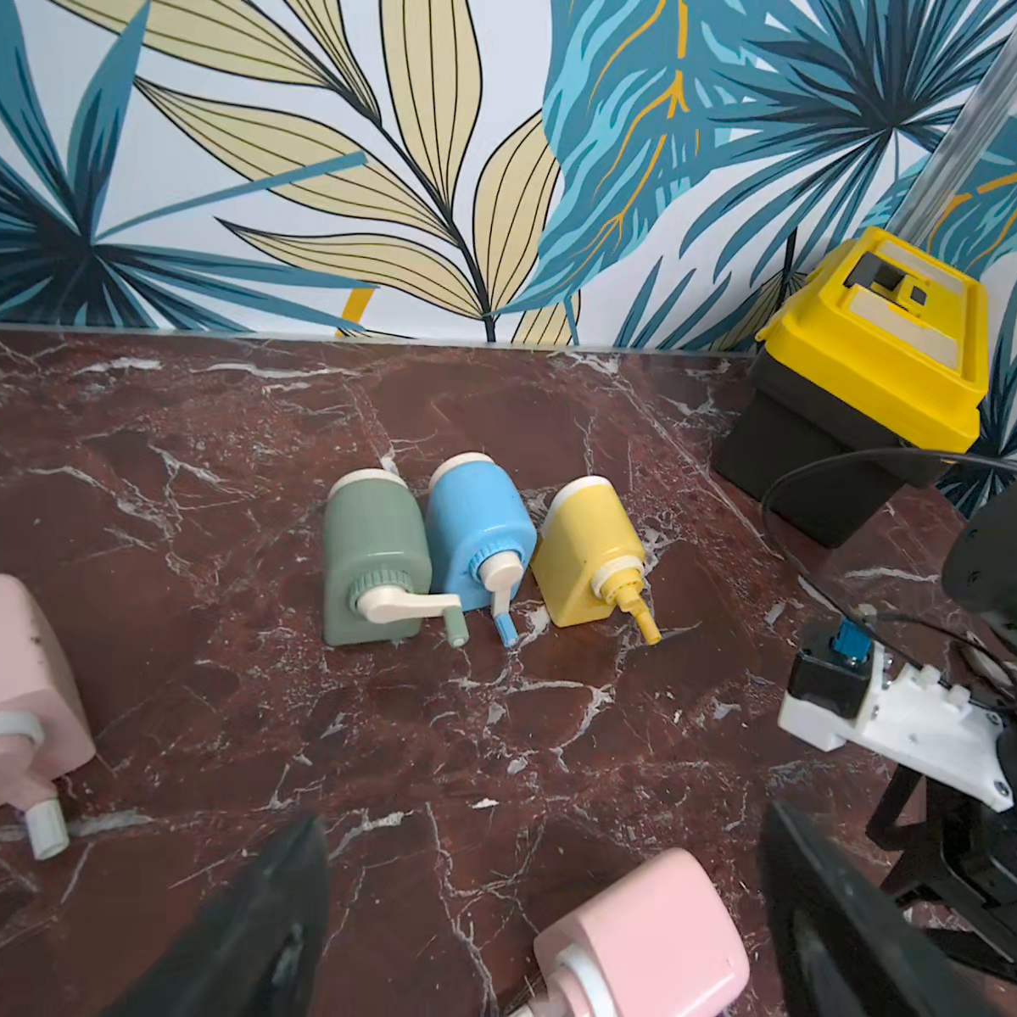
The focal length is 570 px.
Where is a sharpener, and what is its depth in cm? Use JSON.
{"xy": [648, 944], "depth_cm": 22.8}
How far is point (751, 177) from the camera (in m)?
0.64
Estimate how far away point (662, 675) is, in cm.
40.6
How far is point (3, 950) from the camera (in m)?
0.23
